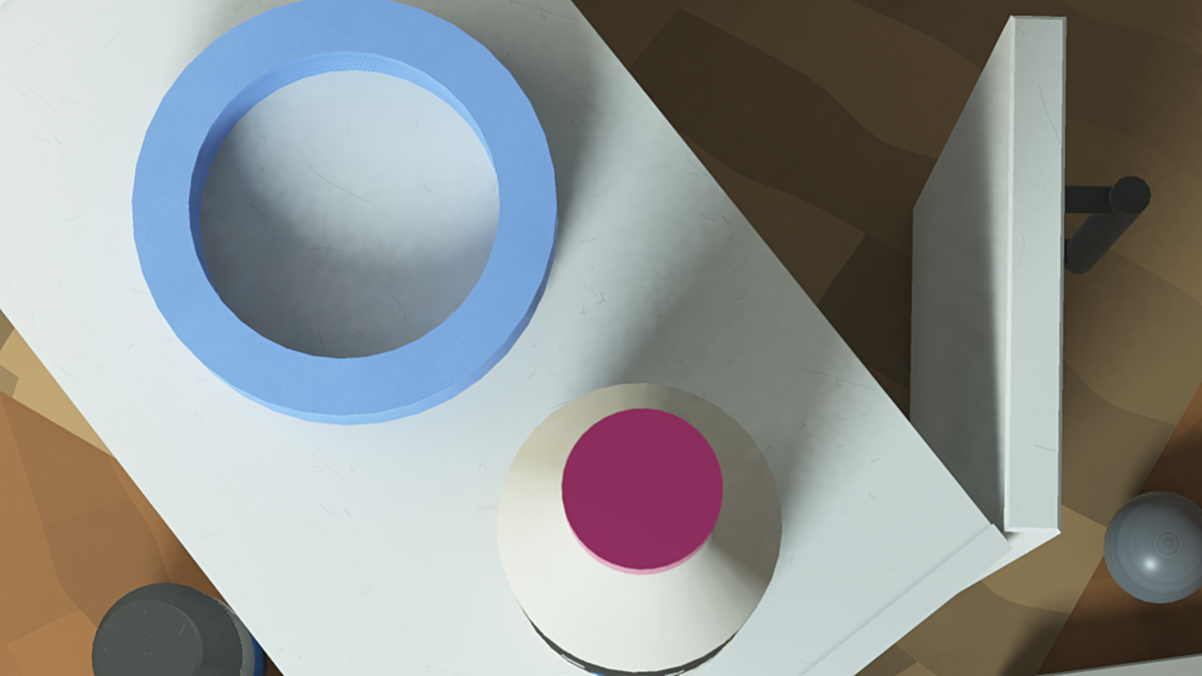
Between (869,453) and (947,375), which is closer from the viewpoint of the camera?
(869,453)

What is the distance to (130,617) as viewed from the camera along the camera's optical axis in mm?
1080

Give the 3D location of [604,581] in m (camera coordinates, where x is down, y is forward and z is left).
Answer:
(0.048, 0.726, -0.001)

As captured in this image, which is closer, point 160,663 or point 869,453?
point 869,453

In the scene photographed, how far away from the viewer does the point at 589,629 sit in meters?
0.75

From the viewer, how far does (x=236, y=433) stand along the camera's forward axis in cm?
90.9

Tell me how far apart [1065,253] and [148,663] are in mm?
304

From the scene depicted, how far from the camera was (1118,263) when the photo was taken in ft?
4.03

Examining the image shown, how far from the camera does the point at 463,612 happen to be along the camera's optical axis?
35.56 inches

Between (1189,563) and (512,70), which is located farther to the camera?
(1189,563)

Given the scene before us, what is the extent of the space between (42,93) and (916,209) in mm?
385

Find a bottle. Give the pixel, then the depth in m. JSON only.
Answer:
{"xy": [639, 530], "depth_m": 0.674}

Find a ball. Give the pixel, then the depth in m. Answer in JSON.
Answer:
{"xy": [1156, 546], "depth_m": 1.181}

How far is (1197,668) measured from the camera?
118.4cm

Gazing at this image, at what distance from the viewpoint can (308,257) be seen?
36.00 inches

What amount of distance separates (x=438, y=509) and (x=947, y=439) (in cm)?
21.9

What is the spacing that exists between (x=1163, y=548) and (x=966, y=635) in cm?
7.5

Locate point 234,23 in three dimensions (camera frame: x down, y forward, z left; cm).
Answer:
(-7.9, 92.2, 9.2)

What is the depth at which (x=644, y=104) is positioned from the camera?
91.9 centimetres
